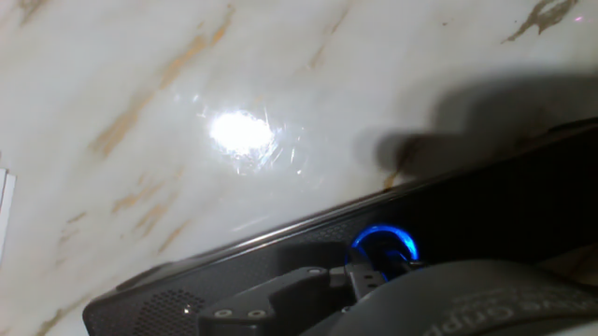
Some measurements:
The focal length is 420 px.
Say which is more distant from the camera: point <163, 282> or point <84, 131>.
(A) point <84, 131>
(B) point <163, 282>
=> A
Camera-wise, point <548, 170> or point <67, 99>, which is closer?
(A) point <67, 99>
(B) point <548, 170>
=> B
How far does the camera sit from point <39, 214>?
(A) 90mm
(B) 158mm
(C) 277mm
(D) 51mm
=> C
